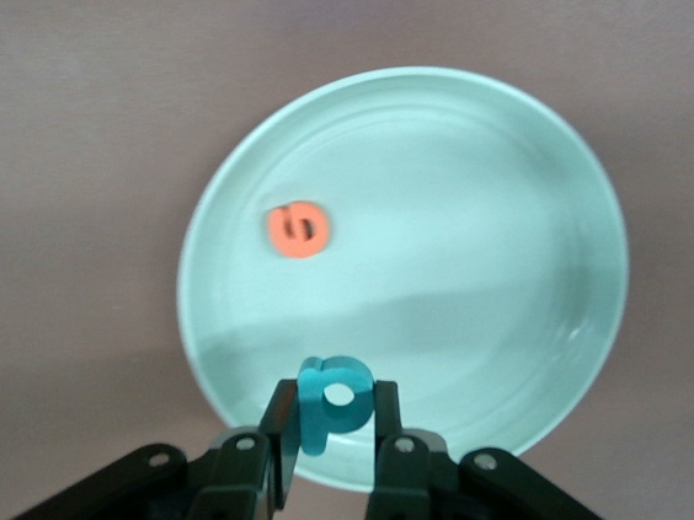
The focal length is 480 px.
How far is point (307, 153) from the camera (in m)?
0.20
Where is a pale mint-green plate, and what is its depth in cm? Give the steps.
Location: (470, 271)
Edge pixels: (190, 225), (625, 288)
Size in pixels = √((625 − 190)² + (288 − 225)²) = 440 px
Physical size ≈ 19.3 cm
Depth = focal length × physical size / size in pixels = 480 × 19.3 / 440 = 21.1 cm
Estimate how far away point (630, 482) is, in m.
0.28
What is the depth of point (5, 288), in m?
0.21
